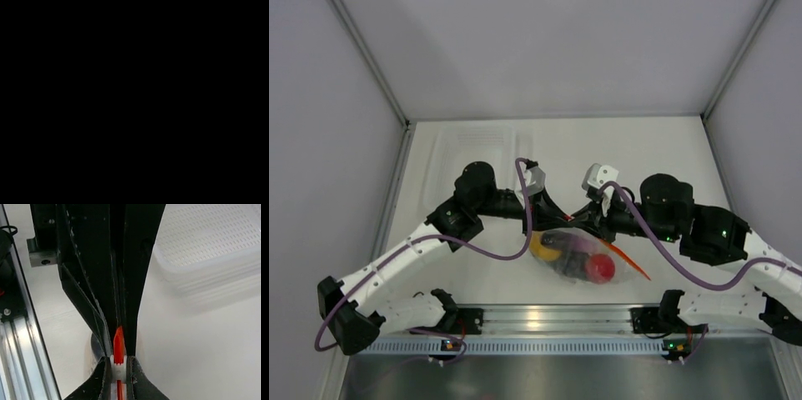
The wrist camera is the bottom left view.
How much more distant than pixel x=99, y=295 is pixel x=88, y=302 (cm)?
2.8 centimetres
Need depth of the red-orange zipper strip near x=118, y=343 from the camera. [cm]
14.4 centimetres
Find which of pixel x=101, y=222 and pixel x=199, y=386 lies farther from the camera.
pixel x=199, y=386
Pixel x=125, y=300 is less than 5.9 centimetres from camera, true? Write 1 for yes and 0 for no.
0
At what distance from the camera does pixel x=239, y=237 appear (cm)?
64.0 centimetres
Compute the depth of pixel x=250, y=242 in camera coordinates. [cm]
63.5 centimetres
How much is the distance from pixel x=239, y=237 to the red-orange zipper strip near x=118, y=343 (cm)?
58.9 centimetres
